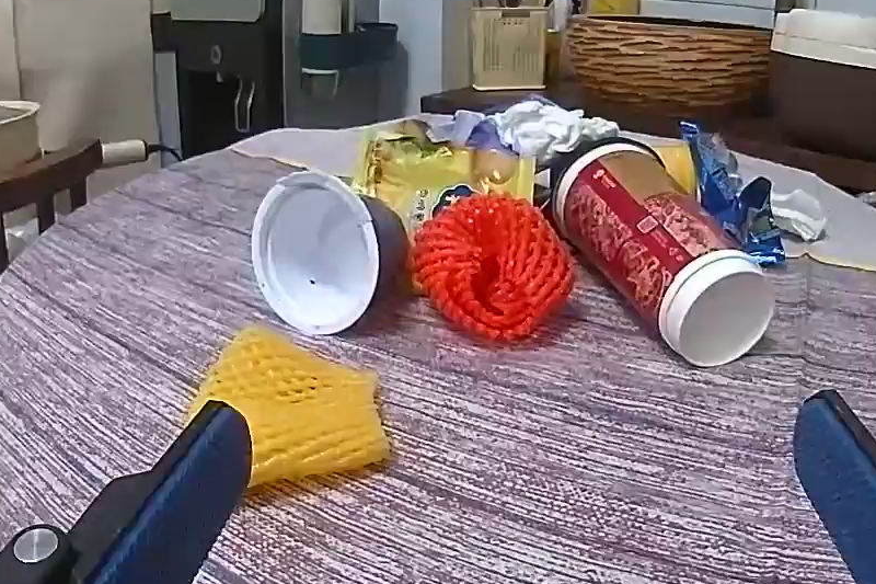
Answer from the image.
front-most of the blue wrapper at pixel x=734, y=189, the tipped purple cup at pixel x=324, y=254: tipped purple cup
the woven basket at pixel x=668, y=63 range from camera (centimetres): 94.2
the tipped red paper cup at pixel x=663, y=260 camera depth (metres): 0.346
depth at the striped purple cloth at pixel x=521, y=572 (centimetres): 21.3
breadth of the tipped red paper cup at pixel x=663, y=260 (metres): 0.067
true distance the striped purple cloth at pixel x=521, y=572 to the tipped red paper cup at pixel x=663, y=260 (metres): 0.182
